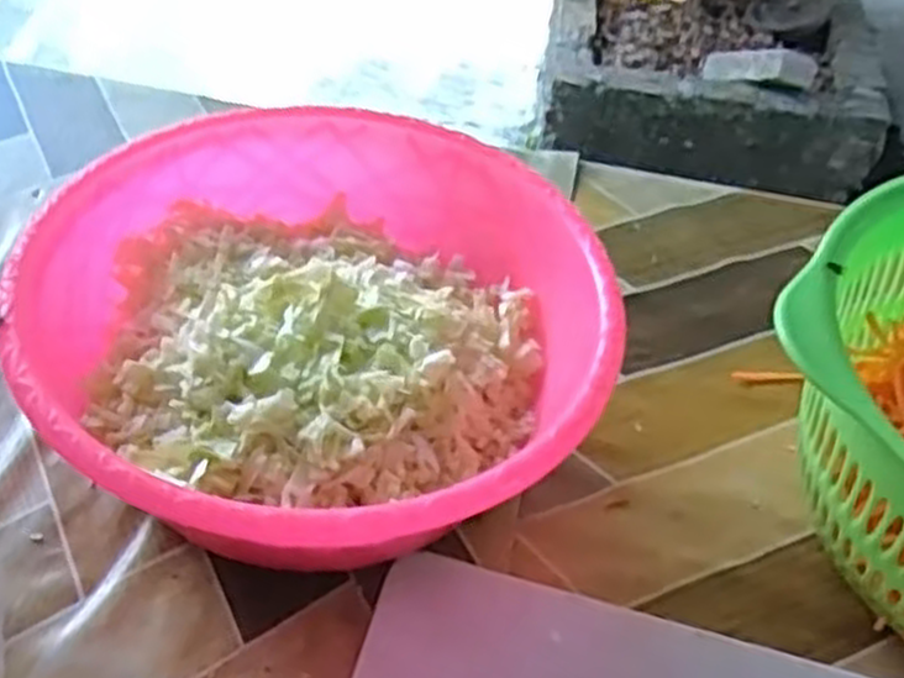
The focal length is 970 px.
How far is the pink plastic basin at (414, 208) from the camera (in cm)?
42.3
